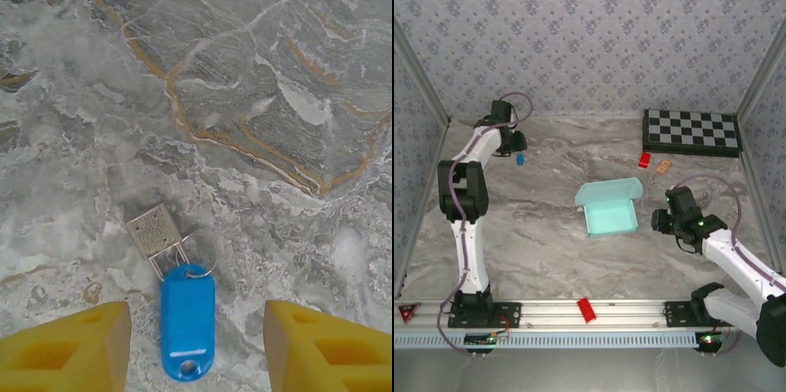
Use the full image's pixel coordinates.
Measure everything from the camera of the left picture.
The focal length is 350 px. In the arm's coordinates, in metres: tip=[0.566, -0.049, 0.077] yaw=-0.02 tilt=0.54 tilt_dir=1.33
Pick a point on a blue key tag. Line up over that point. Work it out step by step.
Blue key tag: pixel (187, 322)
Where the gripper would land: (181, 287)
Error right in the image ≈ 0.002 m
Error up in the image ≈ -0.014 m
Image right, in the arm's axes = (cos(yaw), sin(yaw)) = (cos(-0.02), sin(-0.02)) = (1.000, -0.020)
Image up, in the arm's axes = (-sin(yaw), cos(yaw)) = (0.020, 1.000)
Move = error right · image right + error up · image up = 0.002 · (1.000, -0.020) + (-0.014) · (0.020, 1.000) = (0.002, -0.014) m
Goal = tip + move = (0.566, -0.049) + (0.002, -0.014) = (0.568, -0.063) m
Distance to move = √(0.002² + (-0.014)²) = 0.014 m
Lined up to begin with (within 0.02 m)? 0.014 < 0.02, so yes
